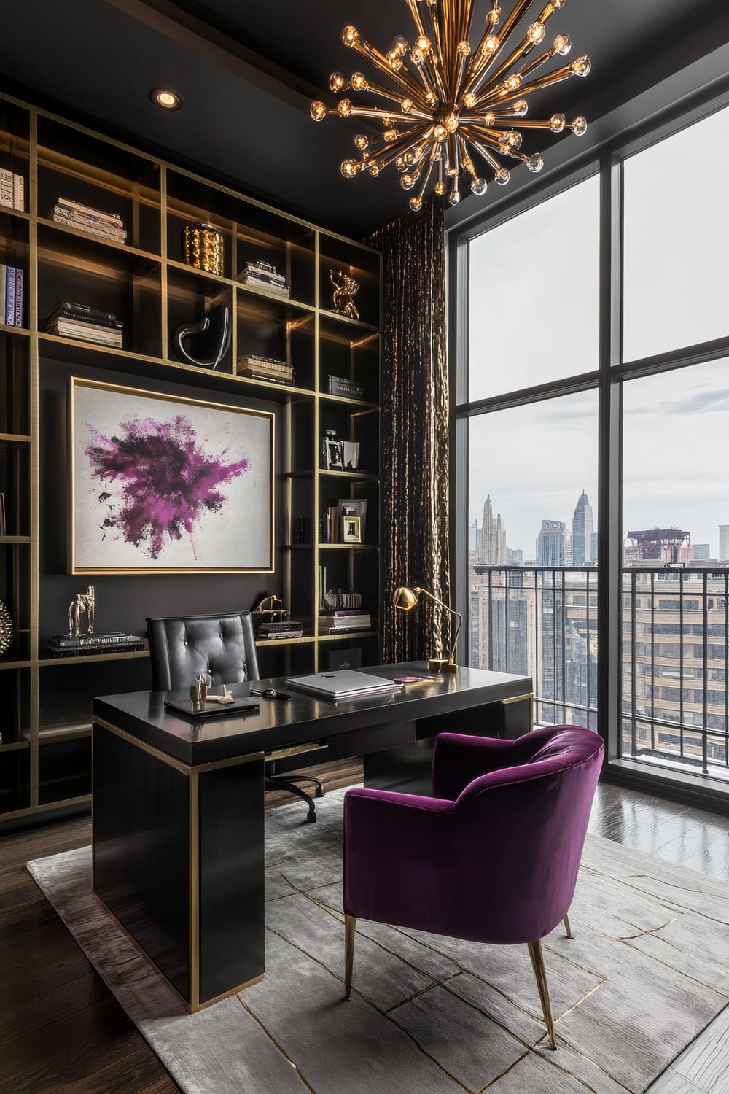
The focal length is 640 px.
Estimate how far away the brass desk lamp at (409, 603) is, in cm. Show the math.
Endpoints: (405, 586), (453, 673)
Real size ≈ 37.2 cm
Size in the image = √((453 - 405)² + (673 - 586)²) = 99 px
Depth = focal length · real size / size in the image = 640 · 37.2 / 99 = 240.5 cm
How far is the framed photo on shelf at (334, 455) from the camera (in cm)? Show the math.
Endpoints: (332, 437), (333, 470)
Real size ≈ 21.3 cm
Size in the image = √((333 - 332)² + (470 - 437)²) = 33 px
Depth = focal length · real size / size in the image = 640 · 21.3 / 33 = 413.1 cm
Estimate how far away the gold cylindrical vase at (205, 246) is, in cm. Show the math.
Endpoints: (203, 223), (203, 271)
Real size ≈ 26.2 cm
Size in the image = 271 - 223 = 48 px
Depth = focal length · real size / size in the image = 640 · 26.2 / 48 = 349.3 cm
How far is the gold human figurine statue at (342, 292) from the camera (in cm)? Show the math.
Endpoints: (344, 272), (344, 317)
Real size ≈ 29.6 cm
Size in the image = 317 - 272 = 45 px
Depth = focal length · real size / size in the image = 640 · 29.6 / 45 = 421.0 cm
